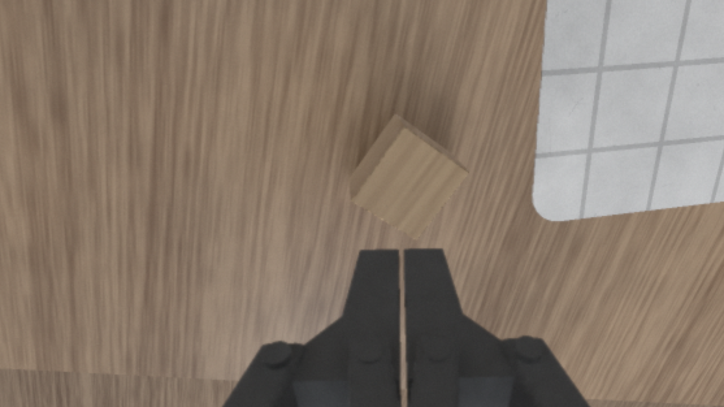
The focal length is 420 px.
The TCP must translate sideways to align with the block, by 0.002 metres to the right.
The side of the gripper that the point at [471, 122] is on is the right.
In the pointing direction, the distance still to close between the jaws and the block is 0.046 metres.
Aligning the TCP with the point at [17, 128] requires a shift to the left.
